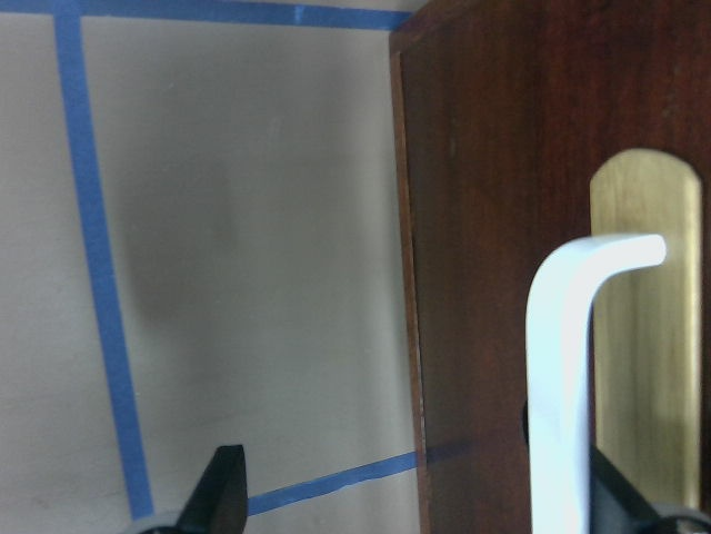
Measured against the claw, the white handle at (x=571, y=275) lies right.
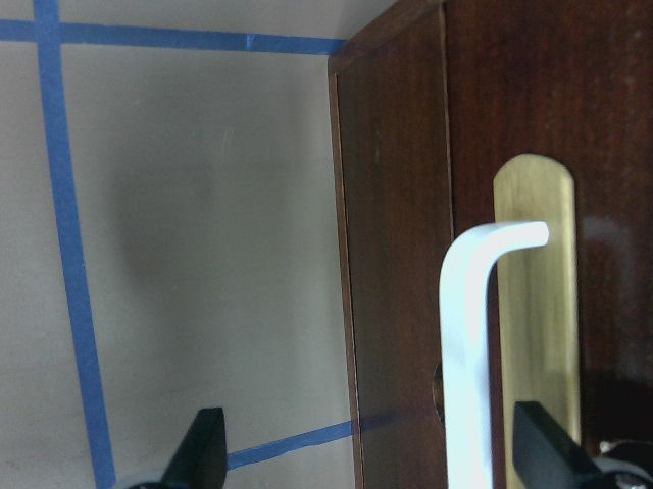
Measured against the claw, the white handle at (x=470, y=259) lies right.
